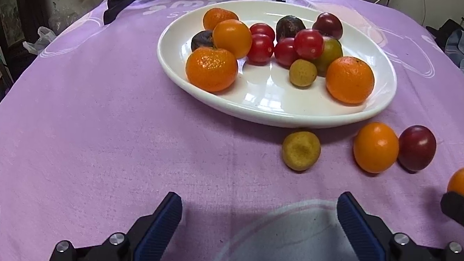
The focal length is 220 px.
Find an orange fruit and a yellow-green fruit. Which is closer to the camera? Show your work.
Orange fruit: at (350, 79), depth ≈ 16.4 cm
Yellow-green fruit: at (301, 146), depth ≈ 13.3 cm
Depths: 13.3 < 16.4
Closer to the camera: yellow-green fruit
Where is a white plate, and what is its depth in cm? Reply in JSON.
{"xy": [263, 96], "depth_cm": 18.1}
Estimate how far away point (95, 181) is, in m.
0.12
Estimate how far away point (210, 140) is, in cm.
15.7
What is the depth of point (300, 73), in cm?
18.0
